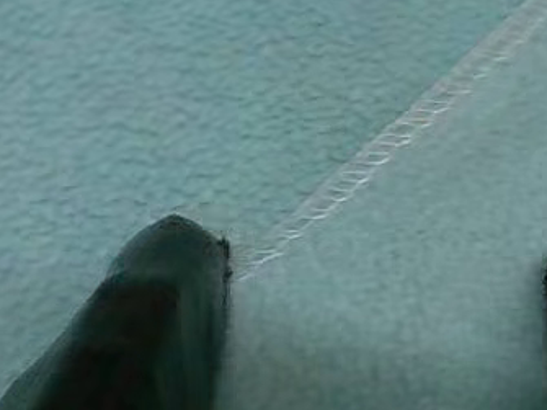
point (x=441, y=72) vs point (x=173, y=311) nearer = point (x=173, y=311)
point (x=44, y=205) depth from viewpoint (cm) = 9.5
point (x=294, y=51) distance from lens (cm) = 10.4
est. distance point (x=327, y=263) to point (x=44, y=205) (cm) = 4.0
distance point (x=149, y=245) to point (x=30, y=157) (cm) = 2.2
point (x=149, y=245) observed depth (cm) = 9.0
